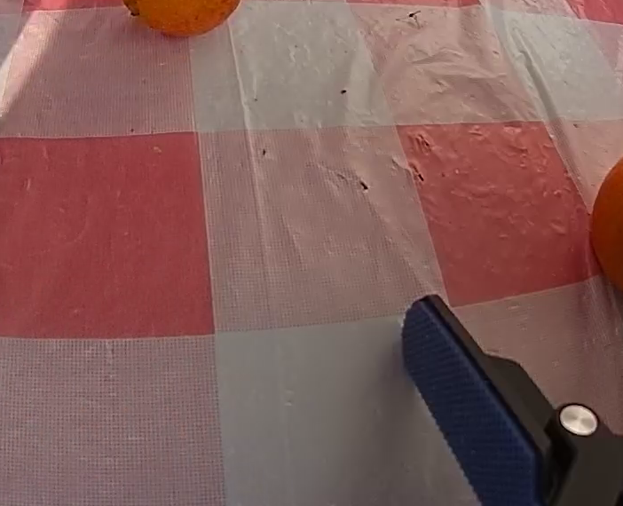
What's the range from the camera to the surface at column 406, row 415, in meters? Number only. 0.118
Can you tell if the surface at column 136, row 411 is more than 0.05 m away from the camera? Yes.
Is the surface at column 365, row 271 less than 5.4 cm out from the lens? No.
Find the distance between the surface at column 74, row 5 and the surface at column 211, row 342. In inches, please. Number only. 4.8
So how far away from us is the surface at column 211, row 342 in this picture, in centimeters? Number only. 11.6
